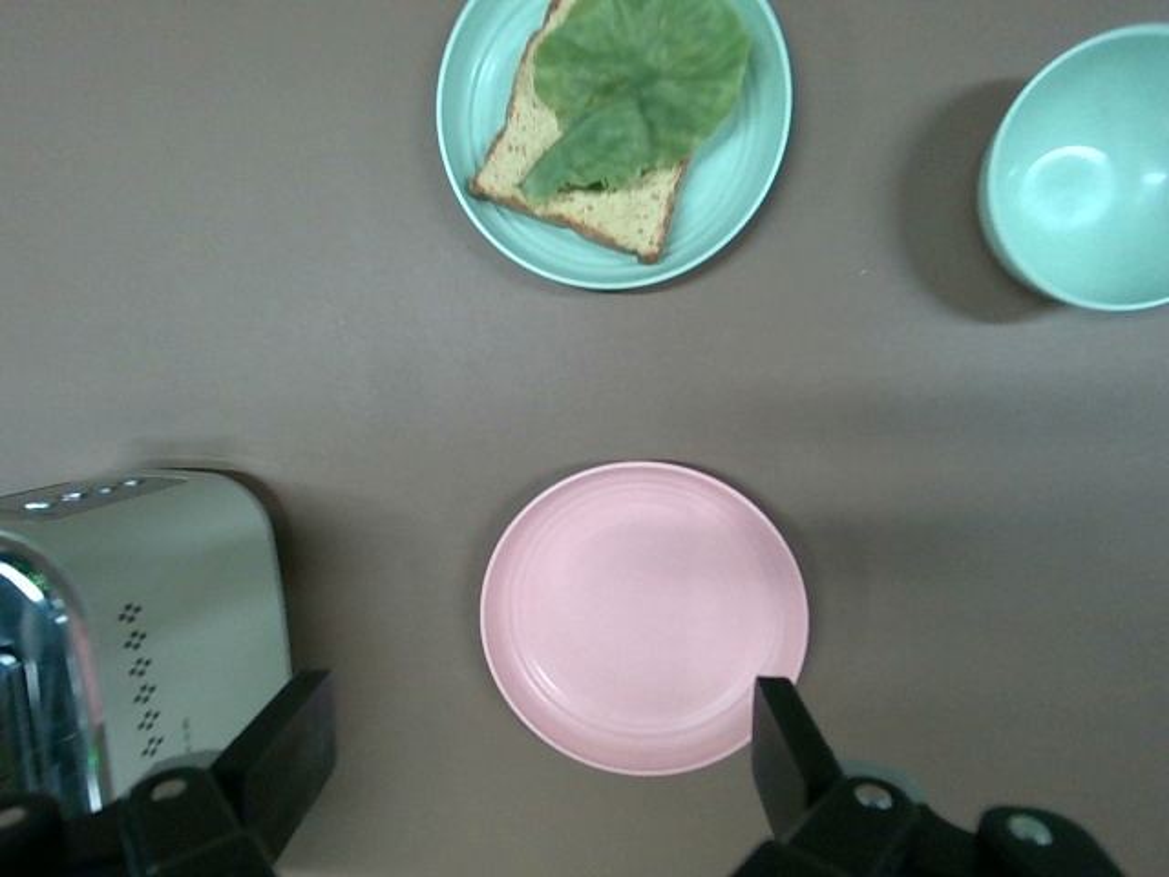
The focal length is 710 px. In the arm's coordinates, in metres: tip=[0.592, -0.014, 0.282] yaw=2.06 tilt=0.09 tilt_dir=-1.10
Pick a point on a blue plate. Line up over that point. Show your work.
Blue plate: at (733, 172)
Spot straight below the gripper: (615, 506)
Error right in the image: about 0.073 m
Error up in the image: about 0.196 m
Image right, in the arm's axes = (cos(yaw), sin(yaw)) = (cos(2.06), sin(2.06)) = (-0.470, 0.883)
Image up, in the arm's axes = (-sin(yaw), cos(yaw)) = (-0.883, -0.470)
Move = error right * image right + error up * image up = 0.073 * (-0.470, 0.883) + 0.196 * (-0.883, -0.470) = (-0.207, -0.028) m
Goal = tip + move = (0.592, -0.014) + (-0.207, -0.028) = (0.385, -0.042) m
Distance to move = sqrt((-0.207)^2 + (-0.028)^2) = 0.209 m
Already lined up (within 0.02 m)? 0.209 >= 0.02, so no
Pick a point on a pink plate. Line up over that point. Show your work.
Pink plate: at (643, 592)
Spot straight below the gripper: (615, 506)
Error right in the image: about 0.016 m
Error up in the image: about -0.056 m
Image right, in the arm's axes = (cos(yaw), sin(yaw)) = (cos(2.06), sin(2.06)) = (-0.470, 0.883)
Image up, in the arm's axes = (-sin(yaw), cos(yaw)) = (-0.883, -0.470)
Move = error right * image right + error up * image up = 0.016 * (-0.470, 0.883) + (-0.056) * (-0.883, -0.470) = (0.042, 0.040) m
Goal = tip + move = (0.592, -0.014) + (0.042, 0.040) = (0.634, 0.026) m
Distance to move = sqrt(0.042^2 + 0.040^2) = 0.058 m
Already lined up (within 0.02 m)? 0.058 >= 0.02, so no
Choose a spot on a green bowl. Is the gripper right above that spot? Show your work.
Green bowl: at (1073, 187)
Spot straight below the gripper: (615, 506)
Error right in the image: about 0.258 m
Error up in the image: about 0.180 m
Image right, in the arm's axes = (cos(yaw), sin(yaw)) = (cos(2.06), sin(2.06)) = (-0.470, 0.883)
Image up, in the arm's axes = (-sin(yaw), cos(yaw)) = (-0.883, -0.470)
Move = error right * image right + error up * image up = 0.258 * (-0.470, 0.883) + 0.180 * (-0.883, -0.470) = (-0.280, 0.143) m
Goal = tip + move = (0.592, -0.014) + (-0.280, 0.143) = (0.312, 0.129) m
Distance to move = sqrt((-0.280)^2 + 0.143^2) = 0.314 m
Lined up (within 0.02 m)? 0.314 >= 0.02, so no
